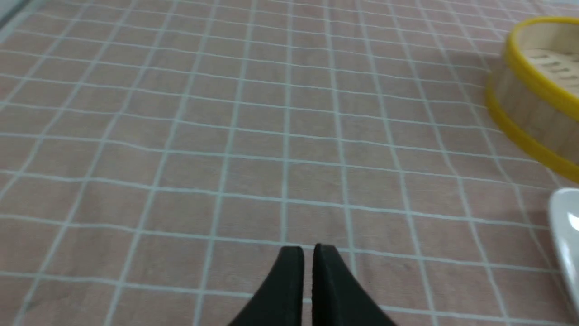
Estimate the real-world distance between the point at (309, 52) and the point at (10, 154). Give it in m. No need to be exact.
0.31 m

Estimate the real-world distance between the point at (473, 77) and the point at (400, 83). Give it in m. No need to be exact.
0.10 m

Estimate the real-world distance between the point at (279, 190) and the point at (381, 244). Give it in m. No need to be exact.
0.08 m

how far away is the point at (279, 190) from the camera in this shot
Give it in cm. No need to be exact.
31 cm from the camera.

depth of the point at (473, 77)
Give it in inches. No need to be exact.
Approximately 19 in.

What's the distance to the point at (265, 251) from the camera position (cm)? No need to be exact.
27 cm.

